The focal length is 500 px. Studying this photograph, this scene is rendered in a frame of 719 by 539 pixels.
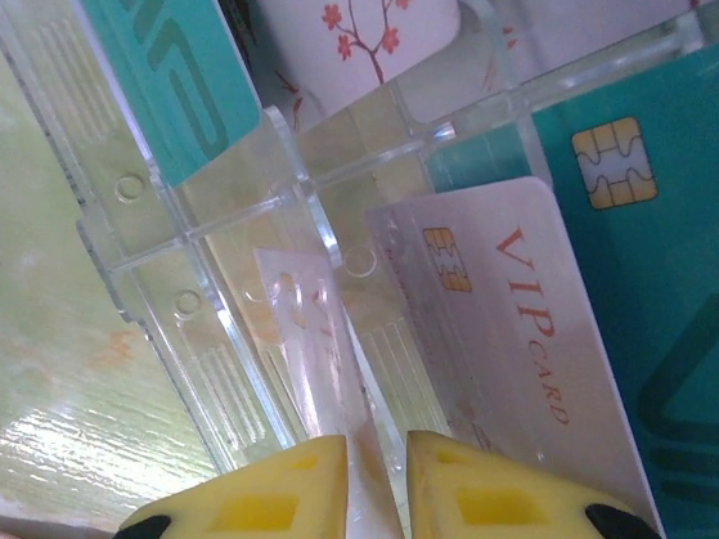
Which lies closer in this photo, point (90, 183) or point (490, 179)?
point (490, 179)

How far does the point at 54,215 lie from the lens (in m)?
0.141

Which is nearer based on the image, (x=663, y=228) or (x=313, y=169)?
(x=663, y=228)

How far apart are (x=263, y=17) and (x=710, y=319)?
0.263 ft

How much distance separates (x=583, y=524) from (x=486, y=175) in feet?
0.154

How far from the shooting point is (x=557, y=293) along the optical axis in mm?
63

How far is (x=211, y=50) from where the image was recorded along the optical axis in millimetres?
80

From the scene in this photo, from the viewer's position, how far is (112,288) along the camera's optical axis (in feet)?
0.479

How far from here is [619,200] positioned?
66 millimetres

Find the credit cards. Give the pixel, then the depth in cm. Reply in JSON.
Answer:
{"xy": [518, 337], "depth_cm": 7.4}

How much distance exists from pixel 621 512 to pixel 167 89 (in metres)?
0.100

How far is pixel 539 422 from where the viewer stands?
0.079 metres

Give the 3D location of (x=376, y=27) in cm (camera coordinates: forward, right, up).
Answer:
(6.5, 0.2, 3.2)

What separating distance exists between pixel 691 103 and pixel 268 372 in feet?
0.426

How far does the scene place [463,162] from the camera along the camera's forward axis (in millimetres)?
74

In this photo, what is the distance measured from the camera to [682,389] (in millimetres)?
71

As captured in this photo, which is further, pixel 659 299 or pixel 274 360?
pixel 274 360

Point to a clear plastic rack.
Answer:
(160, 273)

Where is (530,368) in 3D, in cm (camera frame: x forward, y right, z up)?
(7.5, 2.6, -1.5)
